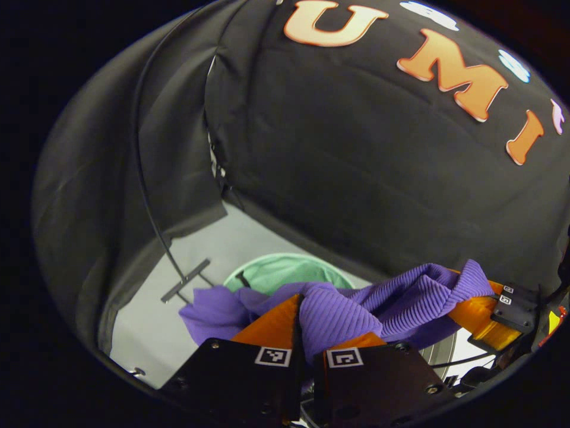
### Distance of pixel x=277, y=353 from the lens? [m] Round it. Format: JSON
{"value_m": 0.07}

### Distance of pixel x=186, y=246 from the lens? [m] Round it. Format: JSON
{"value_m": 0.82}

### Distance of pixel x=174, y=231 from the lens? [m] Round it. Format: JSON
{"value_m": 0.77}

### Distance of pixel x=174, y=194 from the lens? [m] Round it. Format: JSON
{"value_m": 0.65}

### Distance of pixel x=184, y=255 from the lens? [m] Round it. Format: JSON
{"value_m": 0.80}

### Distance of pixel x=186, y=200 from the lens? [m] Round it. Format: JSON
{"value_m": 0.70}

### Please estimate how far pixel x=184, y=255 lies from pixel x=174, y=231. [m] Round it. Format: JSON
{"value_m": 0.13}

